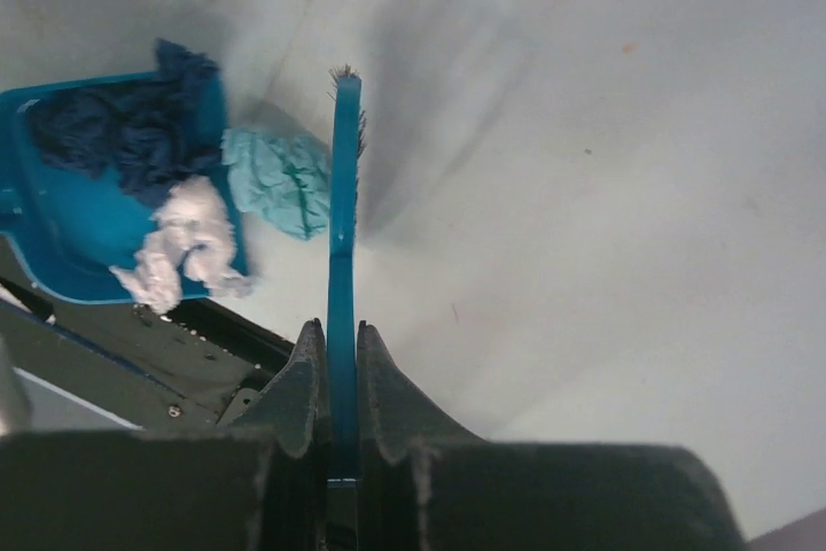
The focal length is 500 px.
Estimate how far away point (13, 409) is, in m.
0.149
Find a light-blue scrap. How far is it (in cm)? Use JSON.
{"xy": [279, 181], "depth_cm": 23.8}
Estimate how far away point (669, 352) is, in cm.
27.6
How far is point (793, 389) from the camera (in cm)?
27.5
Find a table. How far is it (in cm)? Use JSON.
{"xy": [606, 173], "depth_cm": 22.9}
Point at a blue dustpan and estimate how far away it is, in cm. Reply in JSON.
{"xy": [72, 248], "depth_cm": 27.9}
